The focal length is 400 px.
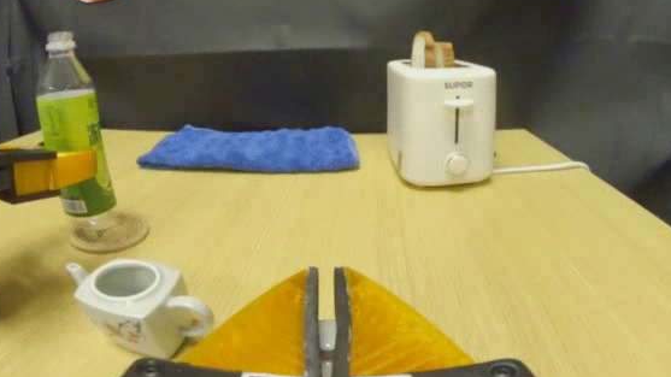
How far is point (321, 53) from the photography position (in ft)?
2.162

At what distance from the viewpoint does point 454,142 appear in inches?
17.91

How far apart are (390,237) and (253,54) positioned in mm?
504

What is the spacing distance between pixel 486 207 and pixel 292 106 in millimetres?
445

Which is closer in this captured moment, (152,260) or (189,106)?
(152,260)

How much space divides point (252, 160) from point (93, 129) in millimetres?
289

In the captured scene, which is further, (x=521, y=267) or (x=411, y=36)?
(x=411, y=36)

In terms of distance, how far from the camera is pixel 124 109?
790 millimetres

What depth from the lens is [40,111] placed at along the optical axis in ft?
0.891

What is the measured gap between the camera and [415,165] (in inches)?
19.12

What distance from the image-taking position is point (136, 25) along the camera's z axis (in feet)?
2.333

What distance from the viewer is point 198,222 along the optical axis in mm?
416

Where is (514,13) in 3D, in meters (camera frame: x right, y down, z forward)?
(0.317, -0.324, 0.546)

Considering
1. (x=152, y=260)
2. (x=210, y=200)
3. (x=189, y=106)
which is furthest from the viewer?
(x=189, y=106)

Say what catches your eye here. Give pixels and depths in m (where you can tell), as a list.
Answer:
- wooden table [521,261]: 0.311 m
- folded blue cloth [251,148]: 0.622 m
- bottle [69,123]: 0.282 m
- white teapot [136,299]: 0.191 m
- white toaster [441,123]: 0.447 m
- lid [324,334]

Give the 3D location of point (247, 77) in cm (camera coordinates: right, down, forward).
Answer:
(-17.3, -24.0, 70.7)

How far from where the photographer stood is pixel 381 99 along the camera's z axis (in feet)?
2.238

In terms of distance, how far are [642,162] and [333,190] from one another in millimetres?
597
